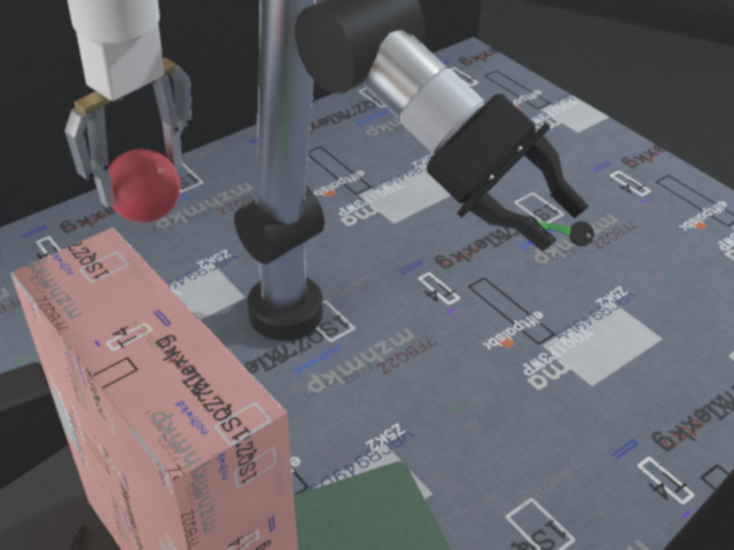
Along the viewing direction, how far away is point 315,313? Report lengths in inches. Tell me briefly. Roughly 45.8 inches.
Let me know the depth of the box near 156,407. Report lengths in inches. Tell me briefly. Estimated at 17.4 inches.
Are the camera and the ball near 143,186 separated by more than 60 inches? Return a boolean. false
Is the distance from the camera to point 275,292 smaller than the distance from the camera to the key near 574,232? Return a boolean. false
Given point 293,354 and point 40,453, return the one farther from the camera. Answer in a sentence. Point 293,354 sits farther back.
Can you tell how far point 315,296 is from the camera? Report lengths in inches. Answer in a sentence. It's about 46.4 inches away.
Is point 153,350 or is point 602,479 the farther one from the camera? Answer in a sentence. That's point 602,479.
